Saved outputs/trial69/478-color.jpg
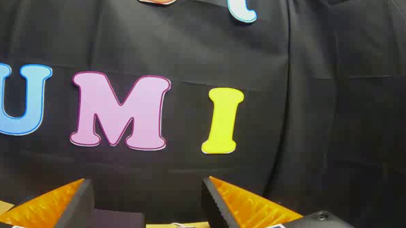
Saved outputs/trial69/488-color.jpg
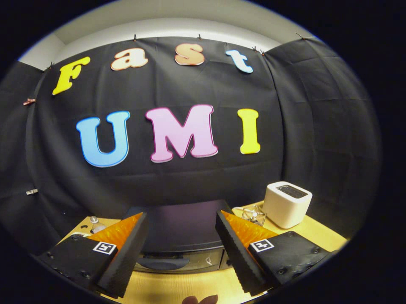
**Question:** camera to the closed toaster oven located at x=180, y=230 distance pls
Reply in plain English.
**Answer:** Measured from the camera, the closed toaster oven located at x=180, y=230 is 26.6 cm away.

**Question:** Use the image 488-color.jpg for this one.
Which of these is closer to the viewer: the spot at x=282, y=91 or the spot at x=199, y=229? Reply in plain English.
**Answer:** Of the spot at x=282, y=91 and the spot at x=199, y=229, the one in front from the camera's view is the spot at x=199, y=229.

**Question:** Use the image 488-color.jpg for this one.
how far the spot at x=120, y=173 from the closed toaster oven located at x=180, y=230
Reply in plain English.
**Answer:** The direct distance between the spot at x=120, y=173 and the closed toaster oven located at x=180, y=230 works out to 52.1 cm.

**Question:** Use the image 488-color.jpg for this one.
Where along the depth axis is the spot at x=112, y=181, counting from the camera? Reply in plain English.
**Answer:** The camera is separated from the spot at x=112, y=181 by 60.2 cm.

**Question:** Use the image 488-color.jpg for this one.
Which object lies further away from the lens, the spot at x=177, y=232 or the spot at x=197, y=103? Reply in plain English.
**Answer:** Seen from the camera, of the spot at x=177, y=232 and the spot at x=197, y=103 the further one is the spot at x=197, y=103.

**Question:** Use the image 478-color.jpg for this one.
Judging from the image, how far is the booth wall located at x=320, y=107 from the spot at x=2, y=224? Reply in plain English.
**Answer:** The segment joining the booth wall located at x=320, y=107 and the spot at x=2, y=224 has a length of 111.2 cm.

